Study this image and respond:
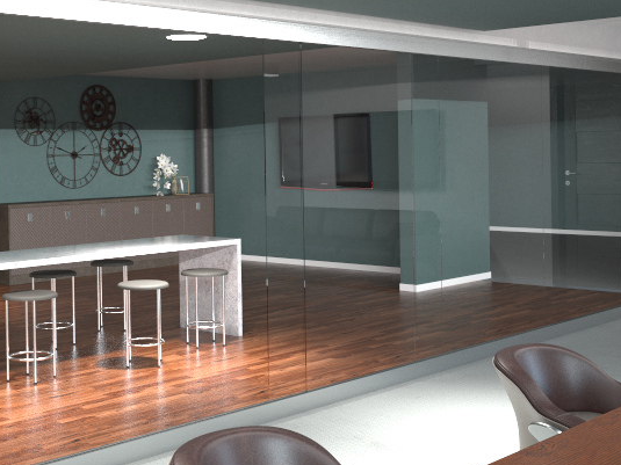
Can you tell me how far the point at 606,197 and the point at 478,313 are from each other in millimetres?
1954

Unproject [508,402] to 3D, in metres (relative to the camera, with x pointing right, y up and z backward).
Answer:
(1.02, -0.87, -5.55)

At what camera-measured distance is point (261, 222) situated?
1234 cm

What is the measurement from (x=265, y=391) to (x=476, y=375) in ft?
4.23

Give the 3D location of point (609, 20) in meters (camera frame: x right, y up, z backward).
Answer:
(2.07, 1.48, -7.32)

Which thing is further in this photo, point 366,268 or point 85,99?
point 85,99

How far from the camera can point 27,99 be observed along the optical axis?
423 inches

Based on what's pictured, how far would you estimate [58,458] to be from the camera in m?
4.17

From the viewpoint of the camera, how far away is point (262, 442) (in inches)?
83.8

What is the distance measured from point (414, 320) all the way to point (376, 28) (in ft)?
5.61

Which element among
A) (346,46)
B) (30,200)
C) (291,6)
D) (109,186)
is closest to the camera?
(291,6)

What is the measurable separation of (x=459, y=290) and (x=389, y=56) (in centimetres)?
155

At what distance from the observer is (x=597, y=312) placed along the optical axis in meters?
7.93

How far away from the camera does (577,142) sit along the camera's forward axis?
7.62 m

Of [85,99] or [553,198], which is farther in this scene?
[85,99]

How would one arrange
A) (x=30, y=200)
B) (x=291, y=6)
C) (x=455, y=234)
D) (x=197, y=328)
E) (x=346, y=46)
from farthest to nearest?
(x=30, y=200) → (x=197, y=328) → (x=455, y=234) → (x=346, y=46) → (x=291, y=6)

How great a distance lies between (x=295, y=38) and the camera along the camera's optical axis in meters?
5.15

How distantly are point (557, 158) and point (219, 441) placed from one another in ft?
18.8

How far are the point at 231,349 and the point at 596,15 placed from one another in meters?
3.11

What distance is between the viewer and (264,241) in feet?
40.5

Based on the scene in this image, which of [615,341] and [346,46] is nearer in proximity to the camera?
[346,46]

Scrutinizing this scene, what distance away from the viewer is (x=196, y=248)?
764cm

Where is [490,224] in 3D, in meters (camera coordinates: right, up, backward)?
(1.13, 0.06, -6.72)
